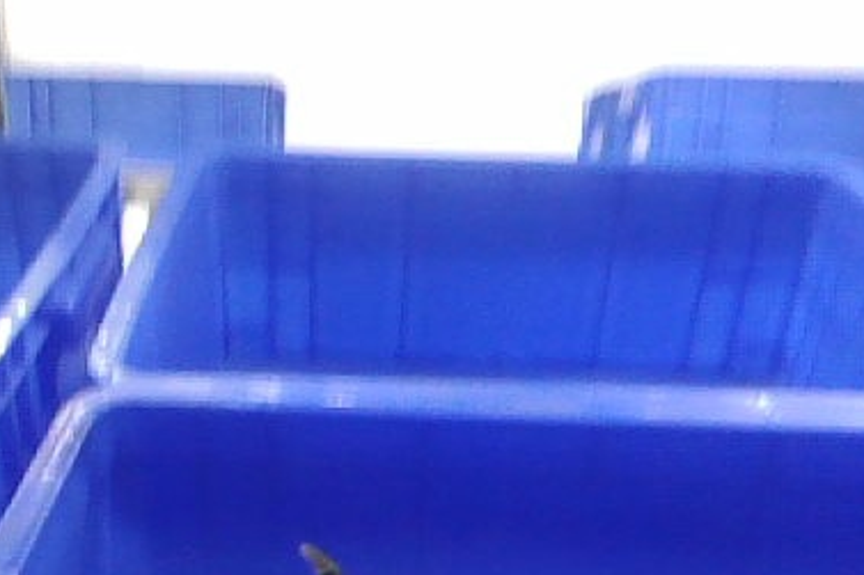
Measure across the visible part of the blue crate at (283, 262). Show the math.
Actual span ~ 14.8 cm
Edge pixels: (581, 376), (585, 165)
Span in pixels = sqrt((585 - 581)**2 + (376 - 165)**2) = 211 px
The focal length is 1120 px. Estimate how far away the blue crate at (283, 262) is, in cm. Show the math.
Depth = focal length * actual span / span in pixels = 1120 * 14.8 / 211 = 78.6 cm
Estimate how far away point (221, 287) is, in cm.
75.3
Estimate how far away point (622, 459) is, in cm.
45.6
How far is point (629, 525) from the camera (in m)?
0.474
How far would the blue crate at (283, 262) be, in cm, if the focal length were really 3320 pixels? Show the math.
Depth = focal length * actual span / span in pixels = 3320 * 14.8 / 211 = 232.9 cm
